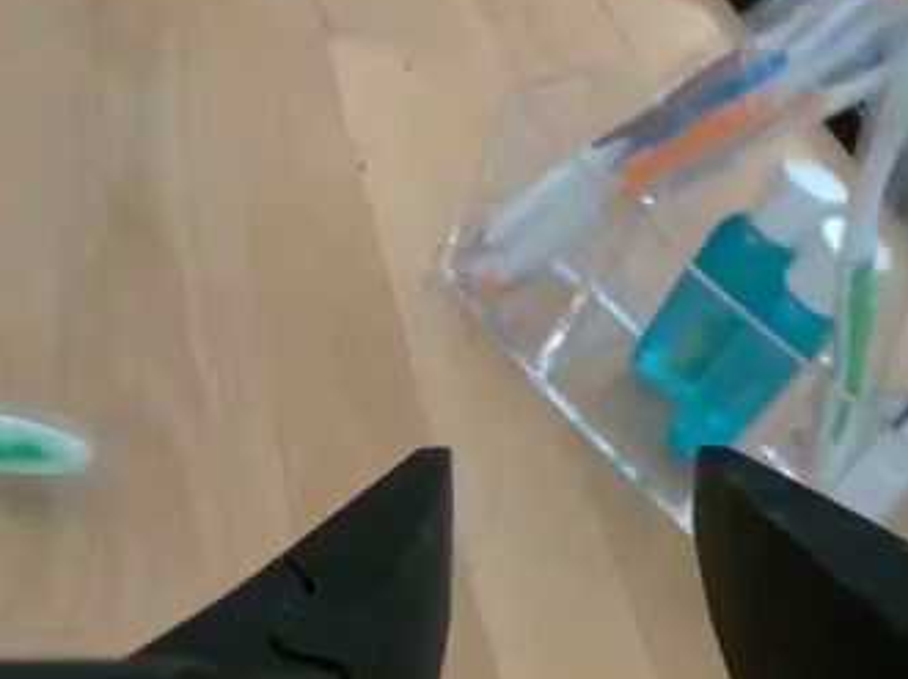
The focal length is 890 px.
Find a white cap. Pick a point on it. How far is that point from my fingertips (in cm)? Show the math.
Where the fingertips would meet: pixel (572, 481), depth ≈ 10.9 cm
White cap: pixel (807, 196), depth ≈ 25.8 cm
Forward = object depth − fingertip depth = 25.8 − 10.9 = 14.9 cm
Right of the fingertips ≈ 8.3 cm
Down from the fingertips ≈ -5.7 cm
Straight-line distance = √(forward² + right² + down²) = √(14.9² + 8.3² + (-5.7)²) = 18.0 cm
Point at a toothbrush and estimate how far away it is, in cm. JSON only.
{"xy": [15, 446], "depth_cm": 22.5}
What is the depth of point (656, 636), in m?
0.253
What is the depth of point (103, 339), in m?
0.256
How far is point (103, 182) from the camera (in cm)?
29.8
